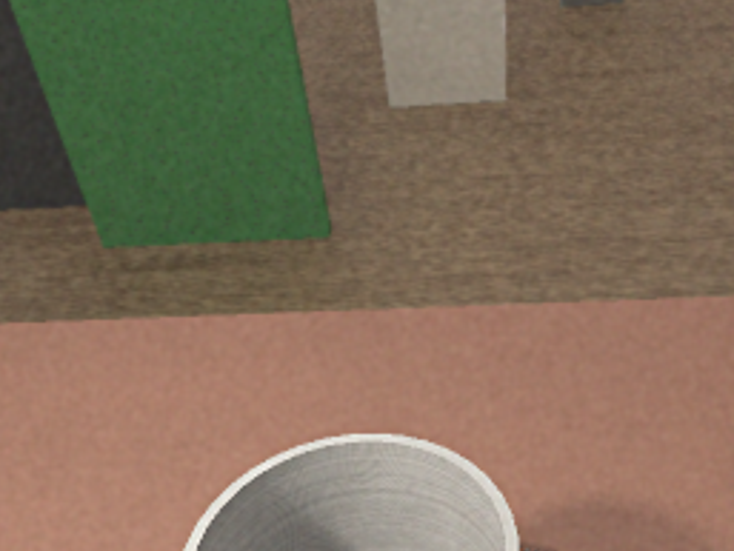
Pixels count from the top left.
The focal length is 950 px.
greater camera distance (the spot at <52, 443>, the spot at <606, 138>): The spot at <606, 138>.
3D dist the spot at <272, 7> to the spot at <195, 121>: 0.33 m.
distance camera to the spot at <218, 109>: 2.20 m.
